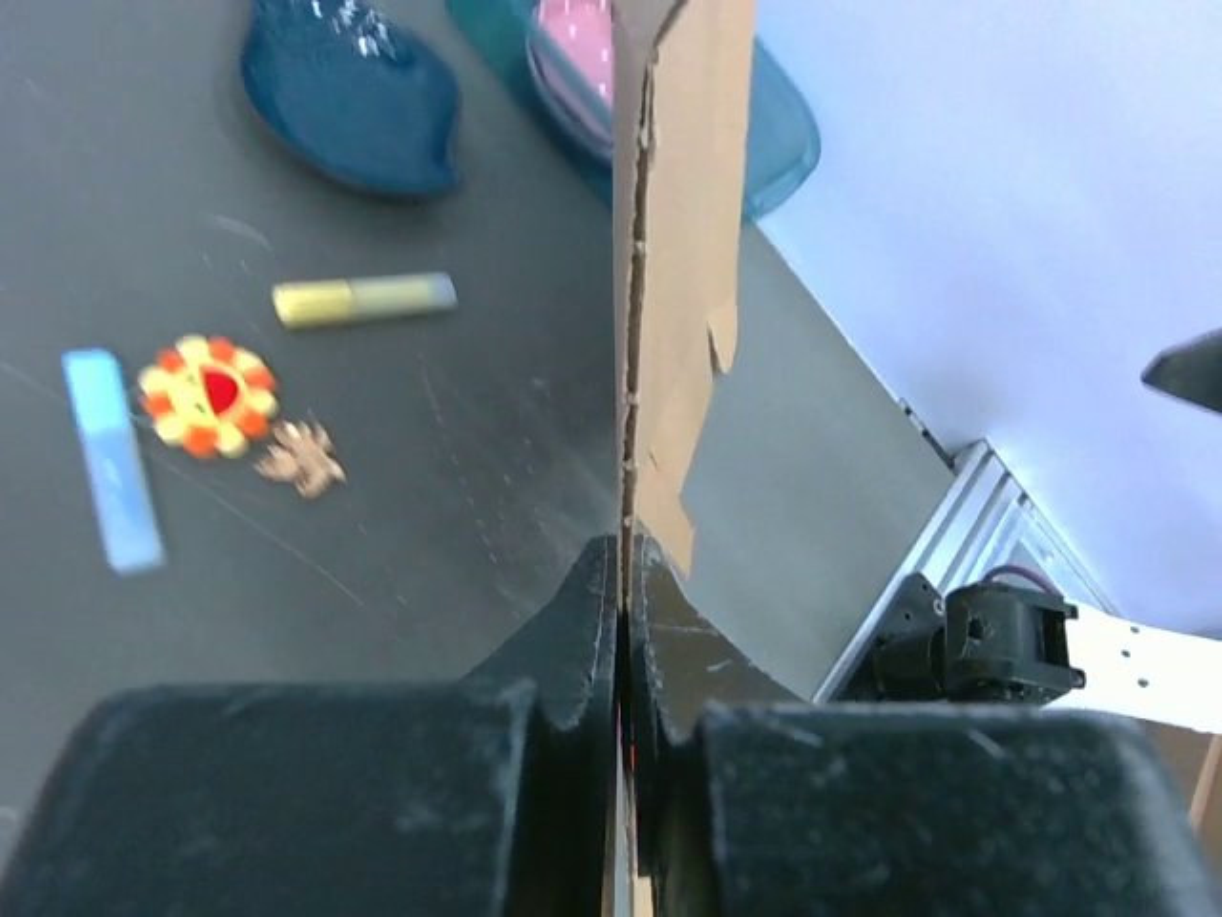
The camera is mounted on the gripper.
### Starting at the yellow marker at (312, 304) in the picture, which direction, right or left, leads horizontally to the blue marker at (128, 530)?
Left

### With the gripper at the image centre, which of its sides is more likely to bump the blue marker at (128, 530), right or left?
Left

